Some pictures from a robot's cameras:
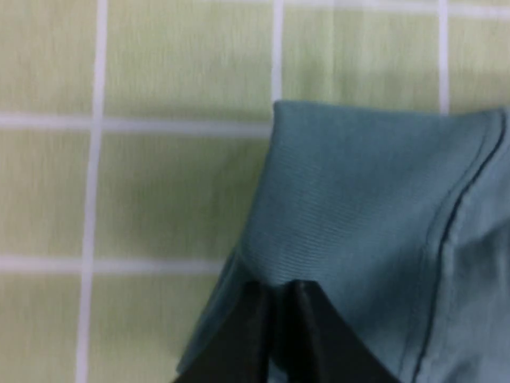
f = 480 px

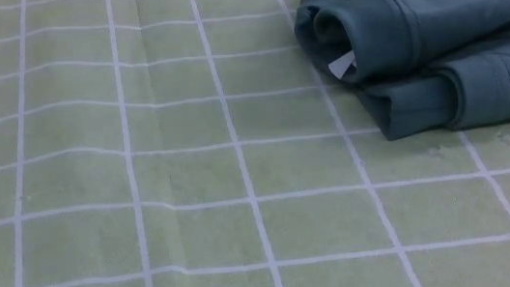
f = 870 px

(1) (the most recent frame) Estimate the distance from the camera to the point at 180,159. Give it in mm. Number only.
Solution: 375
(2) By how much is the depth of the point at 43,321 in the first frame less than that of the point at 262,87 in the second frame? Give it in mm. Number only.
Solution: 303
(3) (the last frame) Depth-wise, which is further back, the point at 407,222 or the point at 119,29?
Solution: point at 119,29
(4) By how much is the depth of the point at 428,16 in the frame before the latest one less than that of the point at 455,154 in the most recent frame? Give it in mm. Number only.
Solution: 243
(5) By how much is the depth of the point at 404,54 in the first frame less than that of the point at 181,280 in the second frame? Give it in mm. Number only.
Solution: 178
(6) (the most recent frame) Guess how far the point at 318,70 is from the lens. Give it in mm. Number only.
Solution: 437
